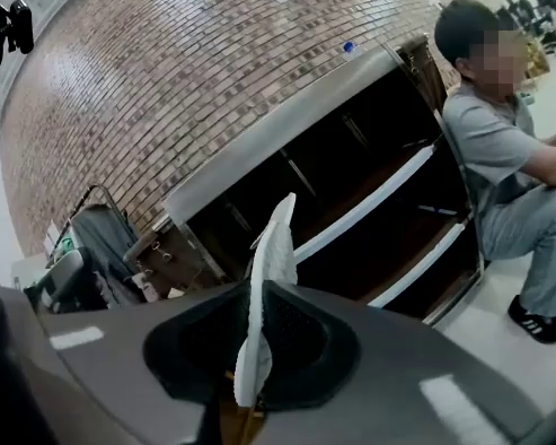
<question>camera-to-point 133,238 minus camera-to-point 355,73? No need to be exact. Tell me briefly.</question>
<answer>It's 0.33 m farther away.</answer>
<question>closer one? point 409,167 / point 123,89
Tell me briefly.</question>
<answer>Pretty sure it's point 409,167.</answer>
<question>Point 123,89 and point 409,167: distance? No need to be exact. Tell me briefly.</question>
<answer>They're about 1.55 m apart.</answer>
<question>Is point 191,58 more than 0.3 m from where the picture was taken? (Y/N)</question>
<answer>Y</answer>
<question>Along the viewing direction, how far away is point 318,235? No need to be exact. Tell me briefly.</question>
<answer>0.45 m from the camera.</answer>
